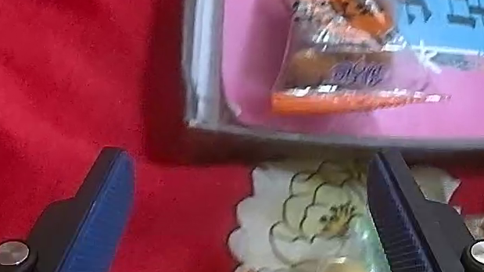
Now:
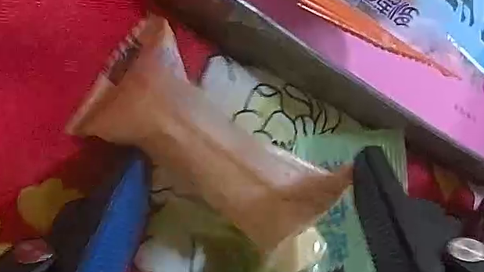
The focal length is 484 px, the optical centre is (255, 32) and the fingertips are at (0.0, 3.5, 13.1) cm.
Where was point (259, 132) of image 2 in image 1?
[311, 206]
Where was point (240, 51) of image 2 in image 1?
[273, 156]
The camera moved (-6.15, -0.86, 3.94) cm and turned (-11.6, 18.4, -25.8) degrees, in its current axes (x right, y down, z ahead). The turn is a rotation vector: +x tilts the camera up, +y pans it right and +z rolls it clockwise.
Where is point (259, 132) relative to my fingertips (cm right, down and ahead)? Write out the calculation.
Same point in image 1: (311, 206)
Lens distortion: small
With the camera's turn undone = (311, 206) rotated by (11.6, -18.4, 25.8) degrees = (100, 80)
Parallax in x = 100 - 259 = -159 px
Pixels from centre = 100 - 255 = -155 px
Depth = (focal length * move right - pixels from centre * move ahead) / parallax = (484 * (-6.15) - (-155) * 3.94) / (-159) = (-2976.6 - (-610.7)) / (-159) = -2365.9 / (-159) = 14.9 cm
Right of the camera = (x - centre x) * depth / focal length = (259 - 255) * 14.9 / 484 = 0.1 cm
Down from the camera = (y - centre y) * depth / focal length = (132 - 32) * 14.9 / 484 = 3.1 cm
Offset = (right, down, depth) - fingertips = (0.1, 3.1, 14.9) - (0.0, 3.5, 13.1) = (0.1, -0.4, 1.8) cm
If I closed now, would that point be between the fingertips? no
